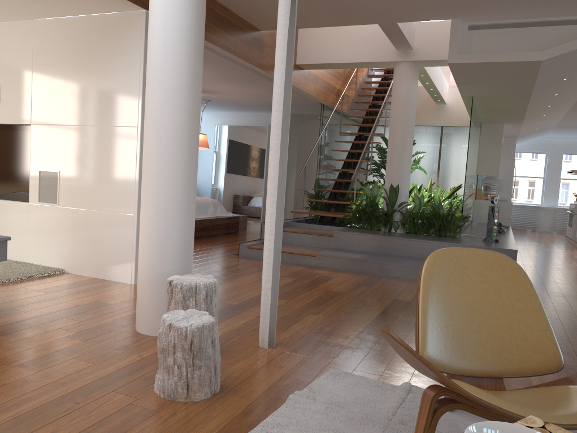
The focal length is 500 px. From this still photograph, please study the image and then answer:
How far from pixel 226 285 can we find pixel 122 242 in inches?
37.9

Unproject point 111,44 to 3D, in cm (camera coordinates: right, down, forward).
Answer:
(-150, -145, 424)

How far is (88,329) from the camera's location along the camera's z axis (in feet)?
9.90

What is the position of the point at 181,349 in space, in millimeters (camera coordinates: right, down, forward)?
(-456, 566, 2140)

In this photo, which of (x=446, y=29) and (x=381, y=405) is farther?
(x=446, y=29)

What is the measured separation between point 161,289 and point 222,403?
0.99 metres

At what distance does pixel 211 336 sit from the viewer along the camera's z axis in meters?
2.20

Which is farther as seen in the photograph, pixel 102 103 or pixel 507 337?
pixel 102 103

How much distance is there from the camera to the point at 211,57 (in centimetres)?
593

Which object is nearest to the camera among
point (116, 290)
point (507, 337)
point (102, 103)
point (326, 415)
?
point (507, 337)

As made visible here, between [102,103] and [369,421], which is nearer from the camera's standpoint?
[369,421]

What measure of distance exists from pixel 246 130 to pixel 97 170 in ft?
22.0

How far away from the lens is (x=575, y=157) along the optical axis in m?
13.5

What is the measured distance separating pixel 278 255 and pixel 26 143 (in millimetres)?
3168

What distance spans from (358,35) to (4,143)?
14.5ft

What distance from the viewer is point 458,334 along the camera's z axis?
193cm

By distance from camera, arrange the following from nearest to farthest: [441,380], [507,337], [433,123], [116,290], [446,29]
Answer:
[441,380], [507,337], [116,290], [446,29], [433,123]

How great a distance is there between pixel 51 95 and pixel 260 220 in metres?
6.54

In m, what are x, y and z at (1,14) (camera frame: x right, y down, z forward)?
(-2.57, -1.80, 4.49)

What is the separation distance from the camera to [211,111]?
11.0 meters

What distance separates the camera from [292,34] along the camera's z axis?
283cm

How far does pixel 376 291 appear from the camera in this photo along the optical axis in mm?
4610

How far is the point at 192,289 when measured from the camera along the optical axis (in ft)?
8.41
